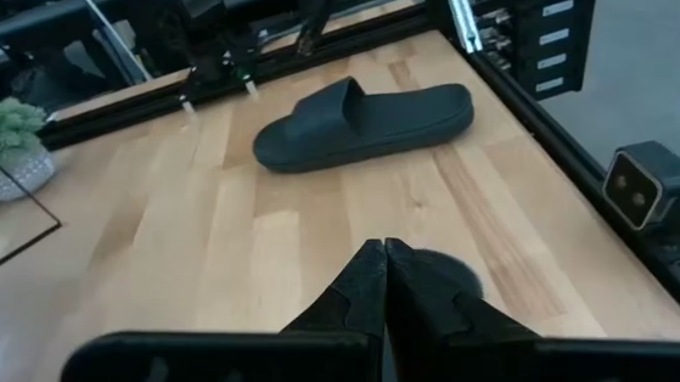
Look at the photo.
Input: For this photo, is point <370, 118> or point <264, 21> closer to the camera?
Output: point <370, 118>
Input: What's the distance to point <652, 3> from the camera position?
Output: 89.4 inches
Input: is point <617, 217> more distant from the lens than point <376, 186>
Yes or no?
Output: no
